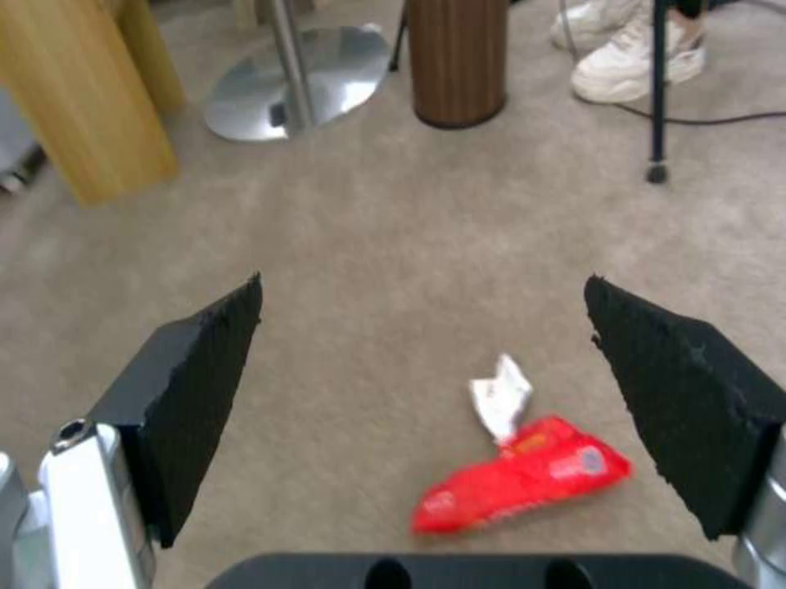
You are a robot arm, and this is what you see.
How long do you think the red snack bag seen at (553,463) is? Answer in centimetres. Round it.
21 centimetres
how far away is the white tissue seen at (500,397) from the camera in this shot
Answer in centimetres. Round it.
50 centimetres
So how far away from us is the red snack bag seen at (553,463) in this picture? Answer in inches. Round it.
17 inches
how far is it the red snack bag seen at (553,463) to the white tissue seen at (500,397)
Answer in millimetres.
89 millimetres
